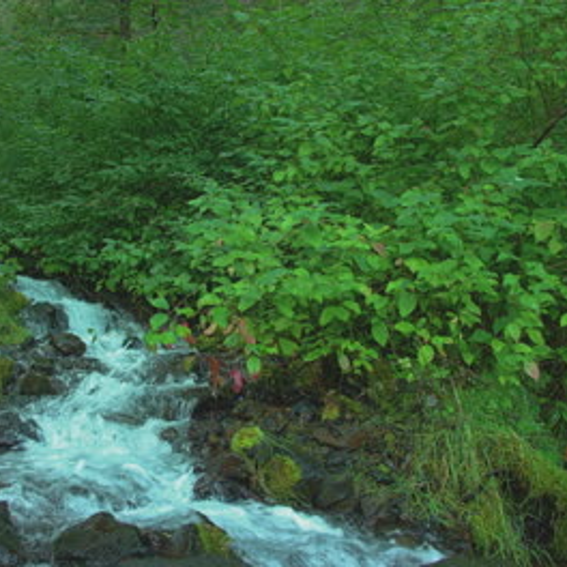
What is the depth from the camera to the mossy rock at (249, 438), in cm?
462.5
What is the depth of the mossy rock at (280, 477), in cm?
438.7
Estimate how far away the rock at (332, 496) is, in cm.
425.8
